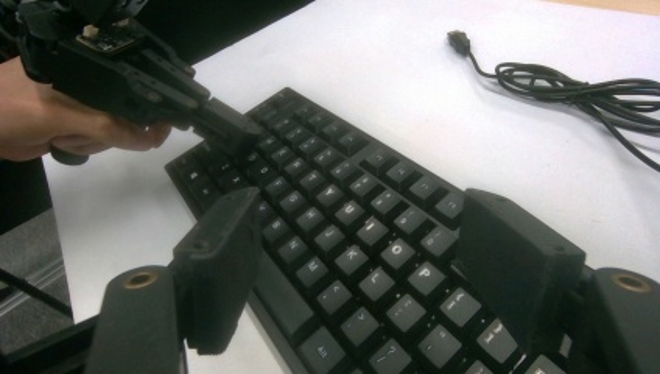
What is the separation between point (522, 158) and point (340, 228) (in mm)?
131

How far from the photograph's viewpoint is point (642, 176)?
19.4 cm

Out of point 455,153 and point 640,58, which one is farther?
point 640,58

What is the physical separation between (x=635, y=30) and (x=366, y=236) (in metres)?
0.305

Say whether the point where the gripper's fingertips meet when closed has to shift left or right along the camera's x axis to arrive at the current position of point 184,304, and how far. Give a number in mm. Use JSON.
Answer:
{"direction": "left", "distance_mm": 38}

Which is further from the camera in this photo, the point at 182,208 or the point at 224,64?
the point at 224,64

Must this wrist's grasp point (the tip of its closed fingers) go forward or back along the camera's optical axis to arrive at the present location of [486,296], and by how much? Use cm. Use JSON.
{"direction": "back", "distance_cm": 2.5}

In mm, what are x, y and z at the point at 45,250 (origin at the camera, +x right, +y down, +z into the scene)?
(-979, 218, 1159)

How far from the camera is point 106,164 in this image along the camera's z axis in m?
0.320

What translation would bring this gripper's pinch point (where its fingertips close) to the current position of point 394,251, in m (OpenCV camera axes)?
(0.024, 0.026, 0.060)

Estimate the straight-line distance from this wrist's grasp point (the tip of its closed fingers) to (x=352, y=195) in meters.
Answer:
0.094

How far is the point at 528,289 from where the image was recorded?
0.072 meters

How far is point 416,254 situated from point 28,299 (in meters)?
1.337

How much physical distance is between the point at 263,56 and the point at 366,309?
33.8cm

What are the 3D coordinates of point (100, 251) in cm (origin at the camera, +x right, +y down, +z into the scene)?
(-16.8, 4.7, 24.7)

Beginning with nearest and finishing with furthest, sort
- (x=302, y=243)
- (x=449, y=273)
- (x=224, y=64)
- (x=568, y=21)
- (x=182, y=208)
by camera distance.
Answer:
(x=449, y=273), (x=302, y=243), (x=182, y=208), (x=568, y=21), (x=224, y=64)

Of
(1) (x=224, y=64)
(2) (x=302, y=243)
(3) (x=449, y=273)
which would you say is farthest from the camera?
(1) (x=224, y=64)

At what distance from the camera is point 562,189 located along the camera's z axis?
20.1 centimetres

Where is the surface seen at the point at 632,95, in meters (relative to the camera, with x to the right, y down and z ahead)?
(0.203, -0.061, 0.225)

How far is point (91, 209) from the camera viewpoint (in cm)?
28.0

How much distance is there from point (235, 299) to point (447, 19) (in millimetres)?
391

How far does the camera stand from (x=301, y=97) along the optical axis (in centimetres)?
29.2

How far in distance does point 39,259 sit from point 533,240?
1494 millimetres

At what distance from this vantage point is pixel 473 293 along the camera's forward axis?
152 millimetres

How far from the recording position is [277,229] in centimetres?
19.9

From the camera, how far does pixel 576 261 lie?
0.219 feet

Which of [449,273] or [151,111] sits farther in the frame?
[151,111]
